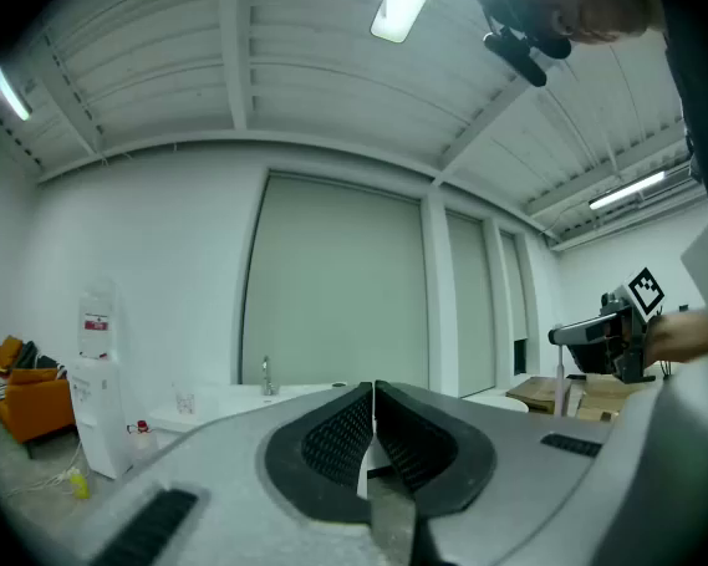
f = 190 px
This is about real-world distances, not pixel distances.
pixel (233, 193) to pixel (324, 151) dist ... 0.89 meters.
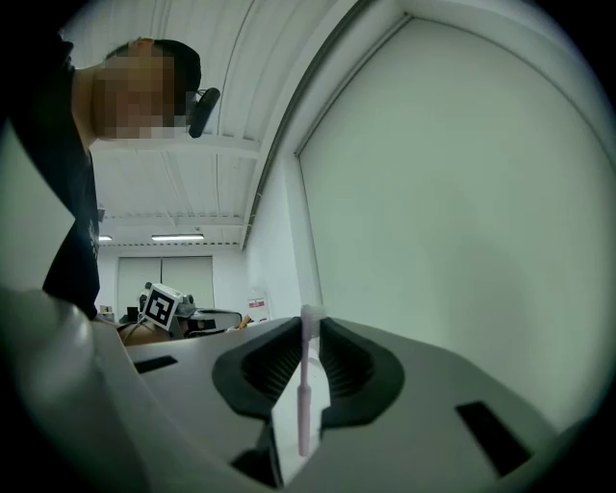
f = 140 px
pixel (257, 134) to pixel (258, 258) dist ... 1.82 meters.
